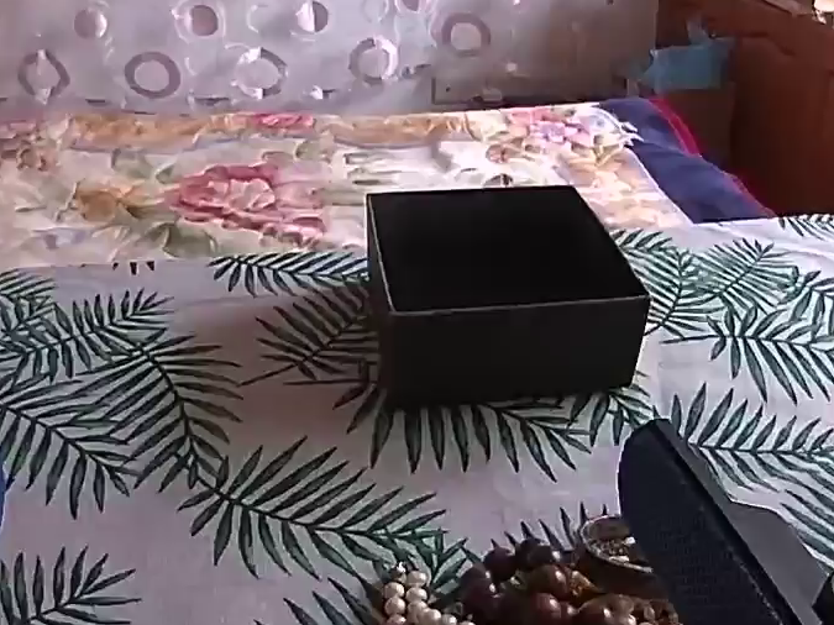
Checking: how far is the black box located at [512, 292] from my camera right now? about 450 millimetres
